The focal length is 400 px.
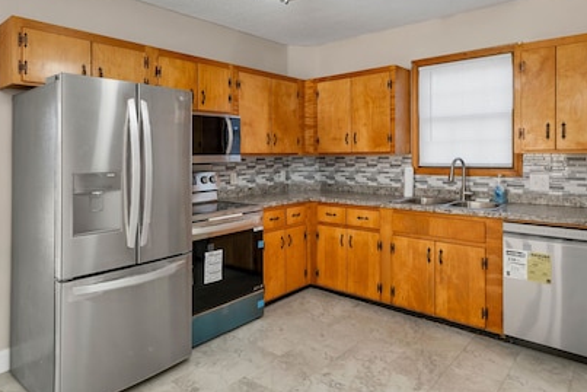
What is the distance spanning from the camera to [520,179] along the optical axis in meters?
3.30

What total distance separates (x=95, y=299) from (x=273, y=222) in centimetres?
162

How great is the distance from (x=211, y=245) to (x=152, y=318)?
2.14ft

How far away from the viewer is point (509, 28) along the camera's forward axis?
126 inches

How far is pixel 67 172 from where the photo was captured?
87.3 inches

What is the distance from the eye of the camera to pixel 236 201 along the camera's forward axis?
380cm

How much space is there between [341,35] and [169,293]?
312 cm

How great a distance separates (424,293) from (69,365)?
247 centimetres

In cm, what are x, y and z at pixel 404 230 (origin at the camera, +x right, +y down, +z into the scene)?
(94, 28, 338)

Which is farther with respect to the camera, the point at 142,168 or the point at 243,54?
the point at 243,54

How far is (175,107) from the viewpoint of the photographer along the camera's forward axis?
2626mm

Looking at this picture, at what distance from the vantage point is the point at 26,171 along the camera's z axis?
8.28 ft

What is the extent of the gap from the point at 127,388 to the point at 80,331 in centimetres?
50

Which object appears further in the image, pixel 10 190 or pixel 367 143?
pixel 367 143

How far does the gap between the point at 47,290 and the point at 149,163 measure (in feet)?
2.85

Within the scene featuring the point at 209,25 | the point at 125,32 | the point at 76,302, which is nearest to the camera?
the point at 76,302

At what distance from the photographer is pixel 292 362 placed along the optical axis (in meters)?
2.83

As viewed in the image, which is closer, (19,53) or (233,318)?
(19,53)

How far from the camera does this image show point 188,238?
9.20 feet

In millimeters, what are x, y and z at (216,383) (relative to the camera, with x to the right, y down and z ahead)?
(-460, 1119, 2606)

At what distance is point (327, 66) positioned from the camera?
4.60 meters

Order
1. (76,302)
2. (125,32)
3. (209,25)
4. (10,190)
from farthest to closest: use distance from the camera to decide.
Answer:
(209,25), (125,32), (10,190), (76,302)

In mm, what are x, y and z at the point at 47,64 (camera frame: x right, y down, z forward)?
(-1552, -840, 2518)
